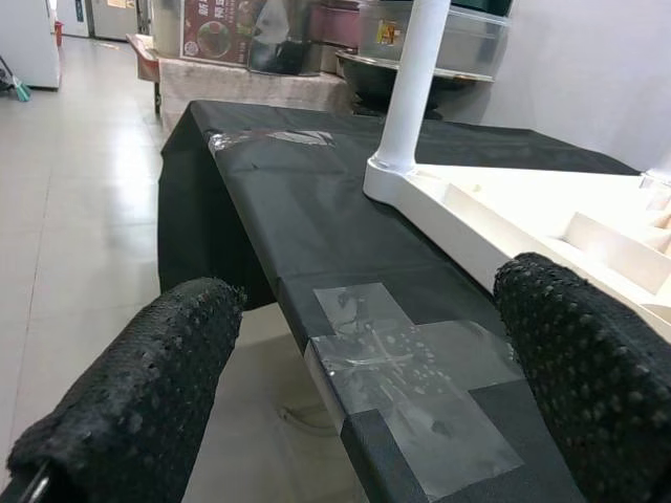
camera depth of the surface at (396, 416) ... 8.0 inches
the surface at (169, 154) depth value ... 30.7 inches
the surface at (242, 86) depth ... 47.2 inches
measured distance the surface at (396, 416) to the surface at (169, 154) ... 28.2 inches
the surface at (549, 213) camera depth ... 17.9 inches
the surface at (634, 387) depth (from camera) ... 2.4 inches
